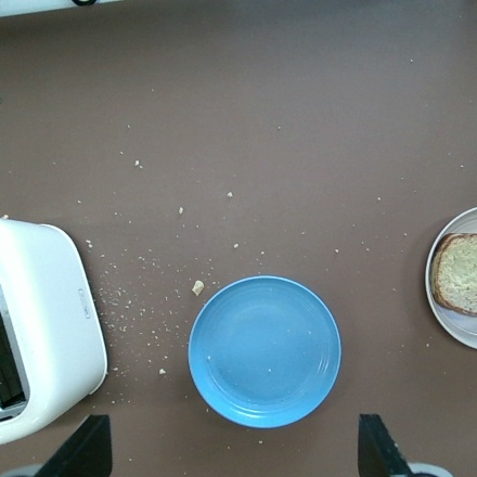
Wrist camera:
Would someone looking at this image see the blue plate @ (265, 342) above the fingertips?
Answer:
yes
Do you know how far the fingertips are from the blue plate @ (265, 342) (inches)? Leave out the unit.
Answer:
15.8
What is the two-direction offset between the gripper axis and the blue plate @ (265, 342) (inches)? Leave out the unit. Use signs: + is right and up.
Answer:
0.5, -3.0
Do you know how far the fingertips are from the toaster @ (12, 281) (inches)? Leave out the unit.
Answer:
12.9
